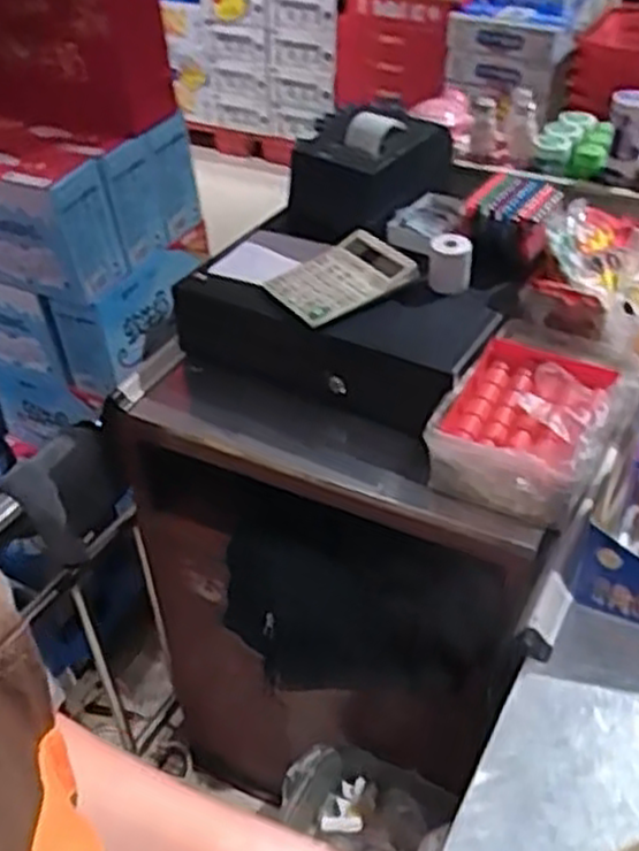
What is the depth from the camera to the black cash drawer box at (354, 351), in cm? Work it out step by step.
Edges: (184, 278), (463, 370)
True size parallel to the image plane ≈ 38.0 cm
Apparent size = √((463 − 184)² + (370 − 278)²) = 294 px
Focal length ≈ 880 px
Depth = focal length × true size / apparent size = 880 × 38.0 / 294 = 113.7 cm
